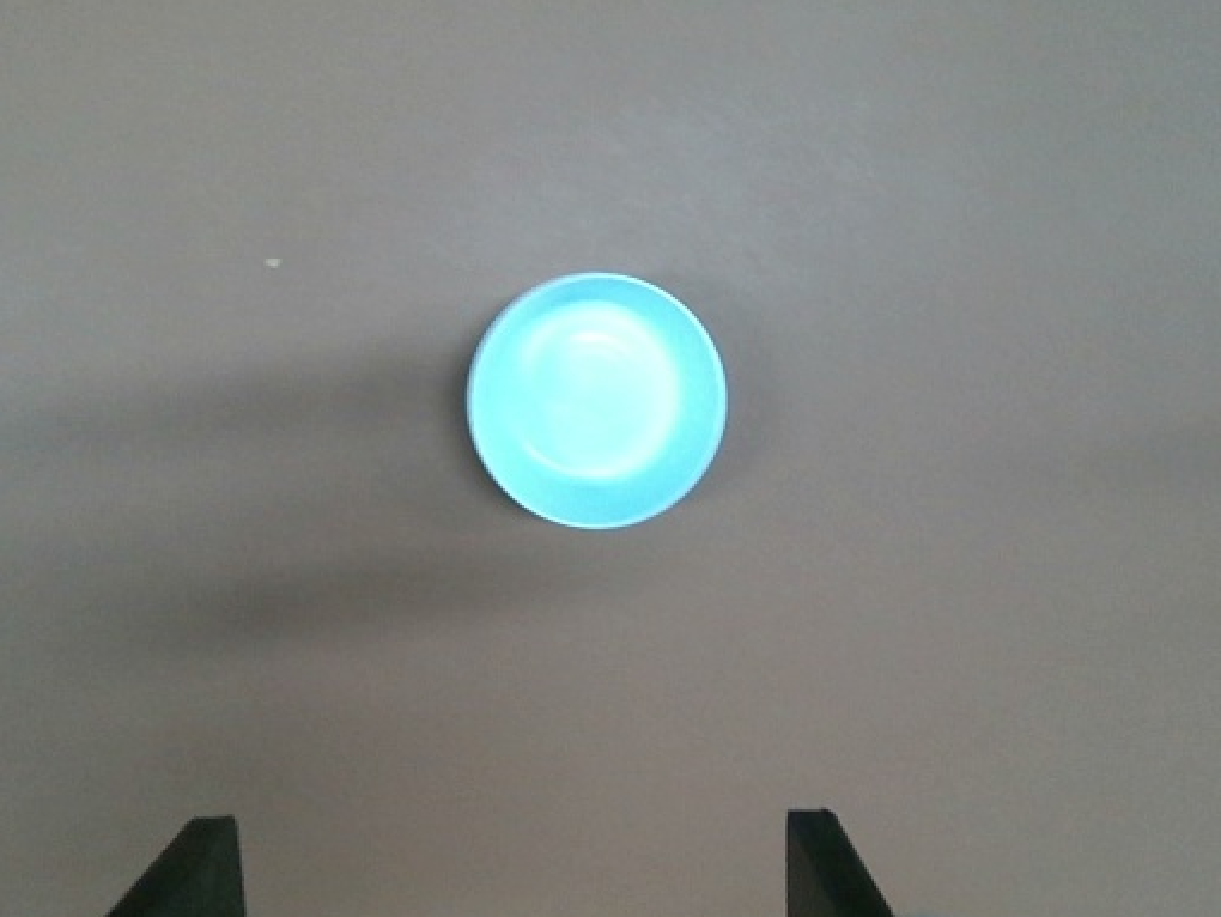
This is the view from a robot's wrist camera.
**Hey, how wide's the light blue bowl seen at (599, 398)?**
12.4 centimeters

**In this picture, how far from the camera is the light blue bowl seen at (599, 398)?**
47.1 centimeters

